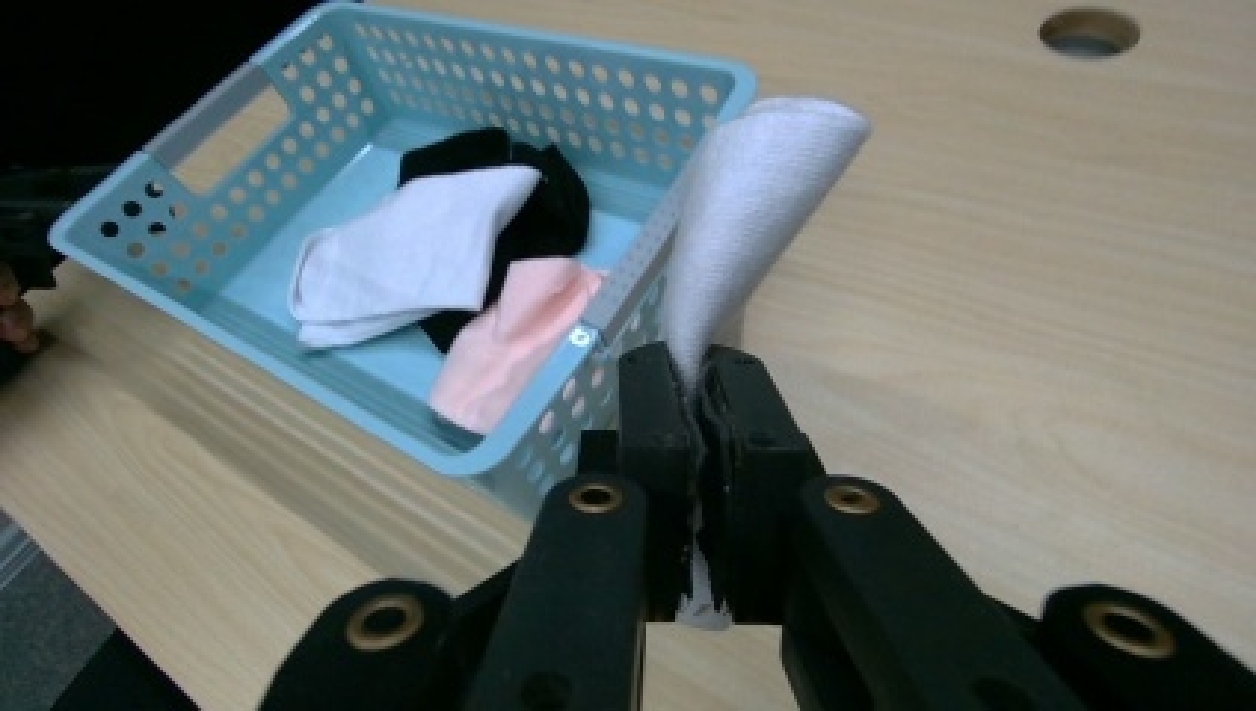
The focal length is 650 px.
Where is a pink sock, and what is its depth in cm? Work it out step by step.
Position in the image: (510, 342)
Edge pixels: (447, 420), (569, 259)
Apparent span = sqrt((569 - 447)^2 + (420 - 259)^2) = 202 px
Actual span: about 9.3 cm
Distance from the camera = focal length * actual span / apparent span = 650 * 9.3 / 202 = 29.9 cm
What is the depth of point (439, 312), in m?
0.33
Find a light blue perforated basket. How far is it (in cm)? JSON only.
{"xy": [199, 119], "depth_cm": 35.2}
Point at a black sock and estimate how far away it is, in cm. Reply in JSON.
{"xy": [549, 202], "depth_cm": 33.8}
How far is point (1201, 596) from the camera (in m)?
0.21
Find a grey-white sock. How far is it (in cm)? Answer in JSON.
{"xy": [756, 191], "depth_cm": 9.4}
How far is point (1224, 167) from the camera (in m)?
0.30
